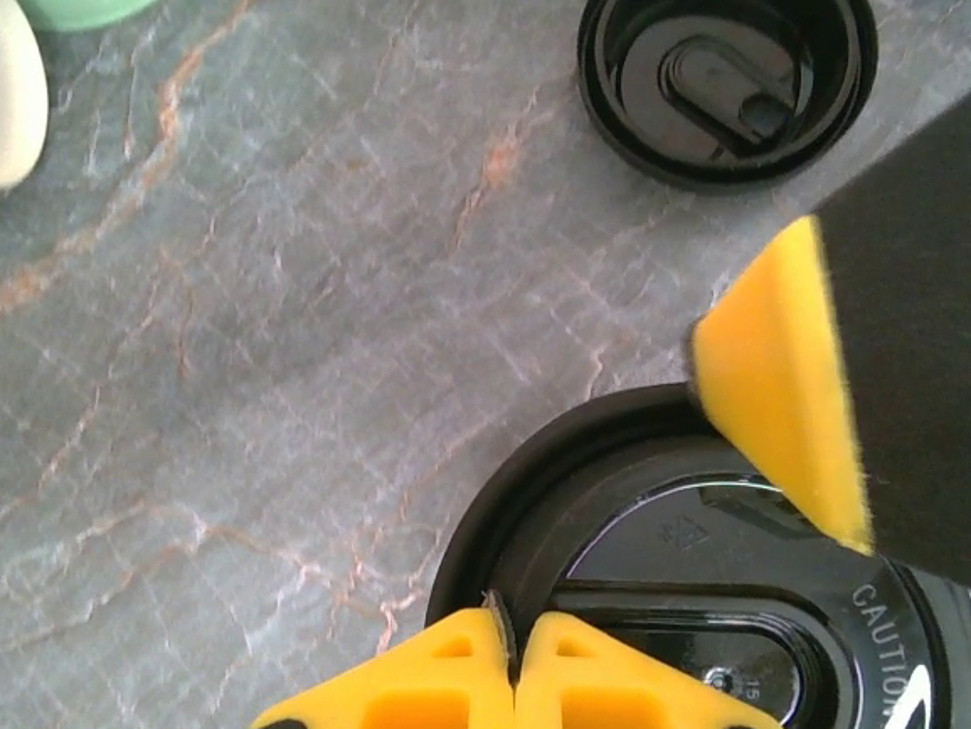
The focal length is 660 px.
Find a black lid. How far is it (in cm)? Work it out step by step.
Location: (721, 93)
Edge pixels: (583, 93), (867, 93)
Size in the image = 867 - 583 = 284 px
Physical size ~ 8.6 cm
Depth = focal length * physical size / size in the image = 660 * 8.6 / 284 = 20.0 cm
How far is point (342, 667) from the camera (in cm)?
21.2
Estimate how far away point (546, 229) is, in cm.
22.1
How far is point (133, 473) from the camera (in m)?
0.215
